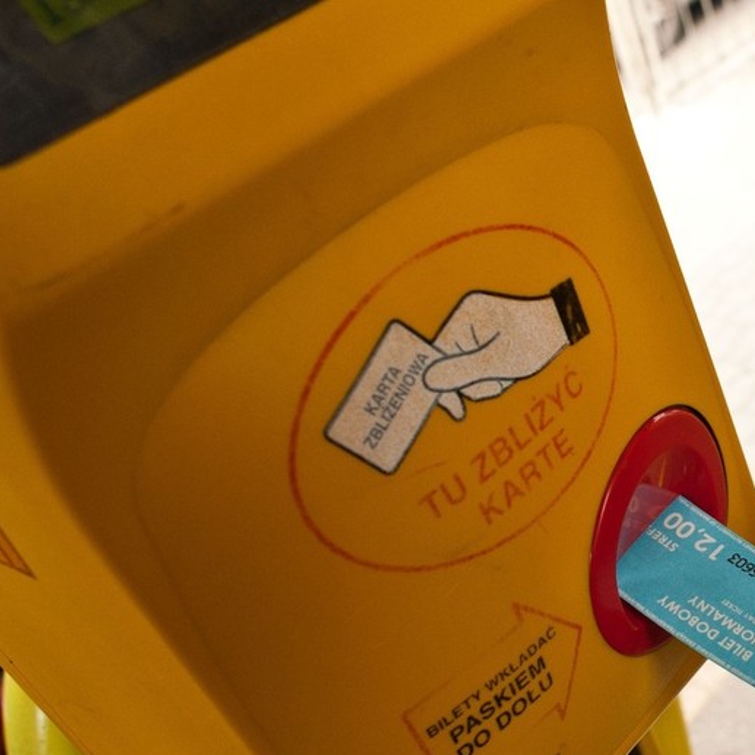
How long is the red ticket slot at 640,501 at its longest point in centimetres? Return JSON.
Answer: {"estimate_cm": 6.8}
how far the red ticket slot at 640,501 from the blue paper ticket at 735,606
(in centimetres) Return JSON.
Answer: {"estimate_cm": 4.0}
